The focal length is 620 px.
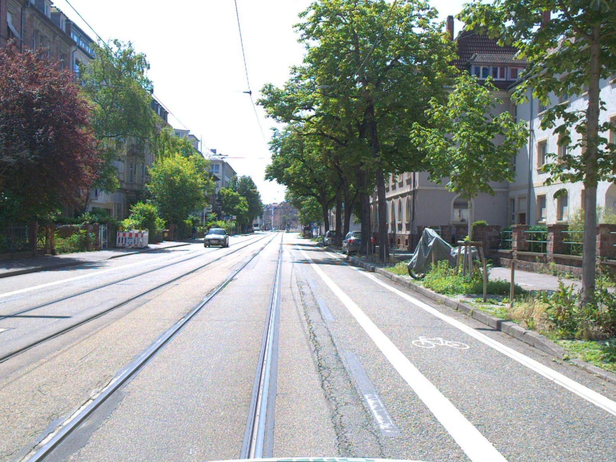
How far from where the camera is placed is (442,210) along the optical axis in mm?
41287

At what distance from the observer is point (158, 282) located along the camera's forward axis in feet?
57.0

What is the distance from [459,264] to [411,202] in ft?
88.0

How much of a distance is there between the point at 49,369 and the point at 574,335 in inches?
279

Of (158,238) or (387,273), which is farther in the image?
(158,238)

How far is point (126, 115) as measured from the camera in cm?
4315

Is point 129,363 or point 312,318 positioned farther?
point 312,318

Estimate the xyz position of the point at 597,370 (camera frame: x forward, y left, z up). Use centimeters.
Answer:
(746, -343, -158)

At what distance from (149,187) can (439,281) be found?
2105 inches

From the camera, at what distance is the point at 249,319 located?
10.6 metres

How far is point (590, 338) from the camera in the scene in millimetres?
8989

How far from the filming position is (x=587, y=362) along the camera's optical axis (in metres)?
7.84

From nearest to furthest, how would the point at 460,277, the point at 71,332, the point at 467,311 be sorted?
the point at 71,332
the point at 467,311
the point at 460,277

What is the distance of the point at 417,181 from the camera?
4128cm

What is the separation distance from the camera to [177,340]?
8.44m

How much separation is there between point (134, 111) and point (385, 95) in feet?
66.5

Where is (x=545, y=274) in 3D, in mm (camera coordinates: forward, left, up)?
(20152, -7620, -1327)

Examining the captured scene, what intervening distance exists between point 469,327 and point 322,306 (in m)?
3.22

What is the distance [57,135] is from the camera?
2760 cm

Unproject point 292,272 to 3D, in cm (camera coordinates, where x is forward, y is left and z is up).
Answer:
(2229, 55, -143)

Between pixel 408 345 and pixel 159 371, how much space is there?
144 inches

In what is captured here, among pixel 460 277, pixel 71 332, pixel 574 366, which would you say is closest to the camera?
pixel 574 366

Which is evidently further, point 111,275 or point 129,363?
point 111,275
